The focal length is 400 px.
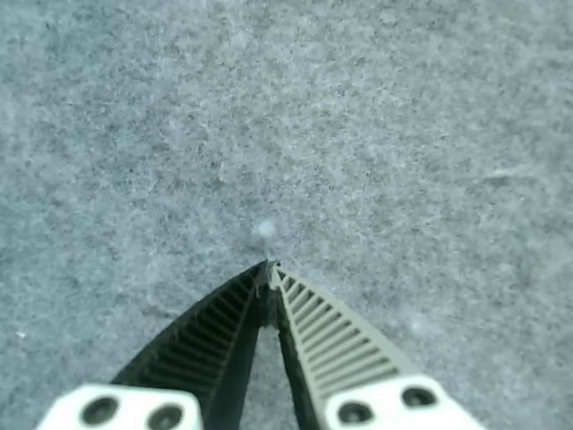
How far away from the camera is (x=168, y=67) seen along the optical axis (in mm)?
141

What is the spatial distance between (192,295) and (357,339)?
6.2cm

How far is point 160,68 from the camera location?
14.1 centimetres

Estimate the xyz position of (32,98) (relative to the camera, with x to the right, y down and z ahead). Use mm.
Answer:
(-88, -41, 141)

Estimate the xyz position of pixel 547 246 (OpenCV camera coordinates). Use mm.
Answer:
(86, 10, 134)

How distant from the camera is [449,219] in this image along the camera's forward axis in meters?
0.135

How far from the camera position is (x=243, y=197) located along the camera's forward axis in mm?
135

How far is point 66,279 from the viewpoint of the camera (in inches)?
5.32

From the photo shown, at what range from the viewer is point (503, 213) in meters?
0.135

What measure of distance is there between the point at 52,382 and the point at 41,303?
0.026 m

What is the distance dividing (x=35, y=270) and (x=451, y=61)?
6.18 inches

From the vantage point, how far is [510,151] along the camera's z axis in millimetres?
136

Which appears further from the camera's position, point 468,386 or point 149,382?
point 468,386

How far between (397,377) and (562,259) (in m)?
0.089

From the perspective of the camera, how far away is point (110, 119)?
140mm

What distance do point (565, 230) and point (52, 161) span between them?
0.571 ft

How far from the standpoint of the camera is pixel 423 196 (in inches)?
5.33

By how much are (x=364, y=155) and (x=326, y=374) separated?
0.077 metres

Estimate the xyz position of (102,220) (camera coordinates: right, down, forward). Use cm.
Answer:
(-6.2, 0.2, 13.7)

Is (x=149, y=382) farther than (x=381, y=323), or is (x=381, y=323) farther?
(x=381, y=323)
